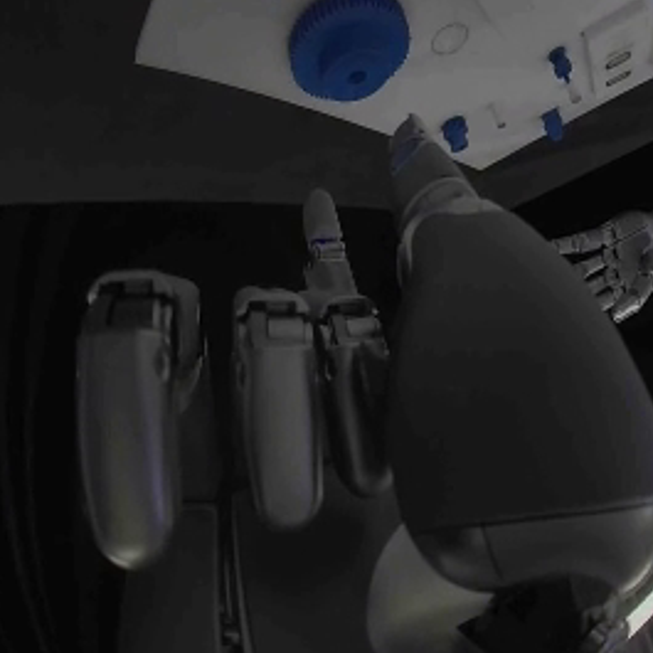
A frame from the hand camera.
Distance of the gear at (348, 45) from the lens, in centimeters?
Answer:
12.3 cm
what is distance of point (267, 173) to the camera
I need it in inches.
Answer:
10.5 in
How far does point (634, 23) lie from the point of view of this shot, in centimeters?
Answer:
11.7 cm
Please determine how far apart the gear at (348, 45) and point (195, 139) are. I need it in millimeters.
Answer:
124 mm
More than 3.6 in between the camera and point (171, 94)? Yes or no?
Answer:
yes
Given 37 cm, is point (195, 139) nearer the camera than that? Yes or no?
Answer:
yes
